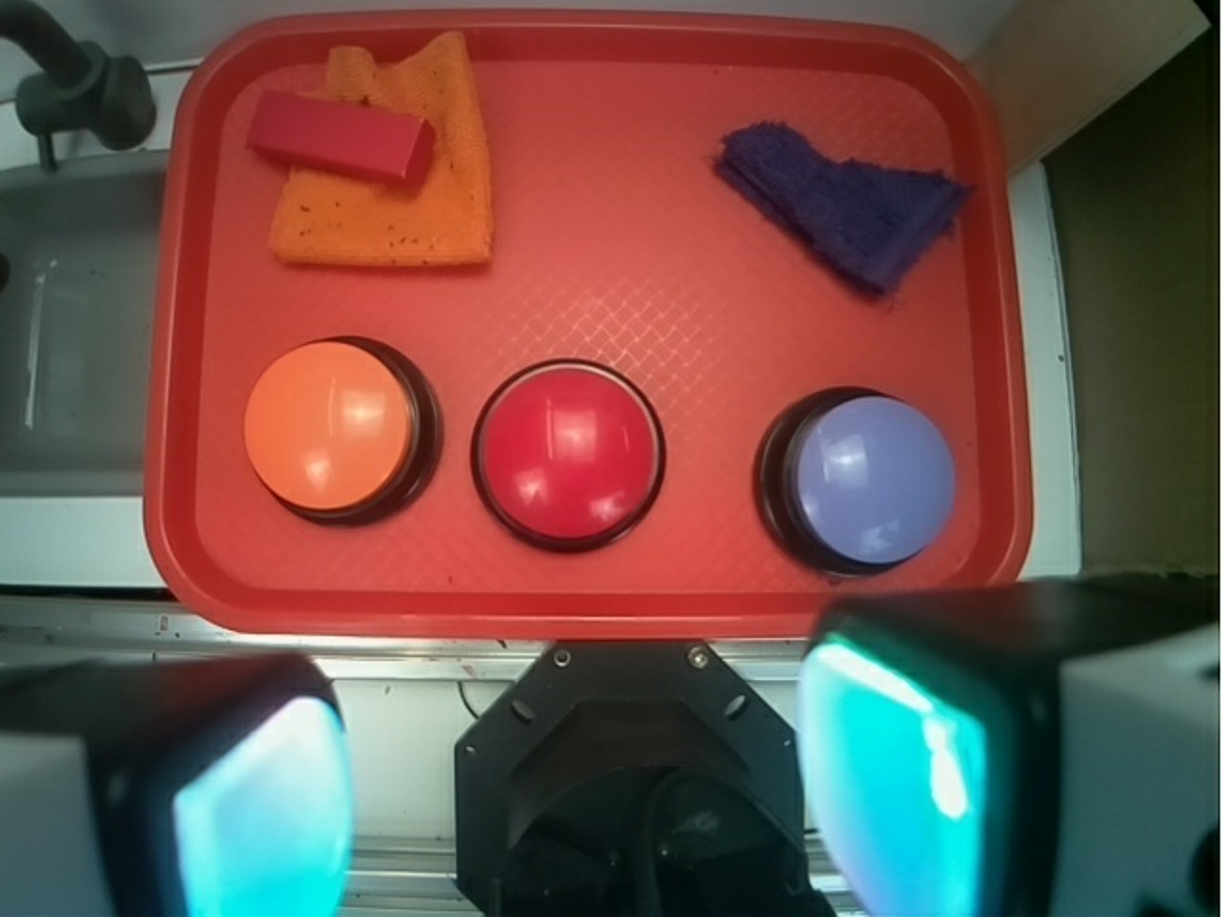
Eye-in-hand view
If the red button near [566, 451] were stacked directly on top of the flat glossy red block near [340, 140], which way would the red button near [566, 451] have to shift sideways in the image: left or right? left
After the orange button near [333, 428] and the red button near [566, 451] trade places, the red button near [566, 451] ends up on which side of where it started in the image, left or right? left
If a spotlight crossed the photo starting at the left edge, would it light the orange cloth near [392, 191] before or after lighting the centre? before
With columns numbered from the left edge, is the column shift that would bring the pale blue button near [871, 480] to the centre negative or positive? negative
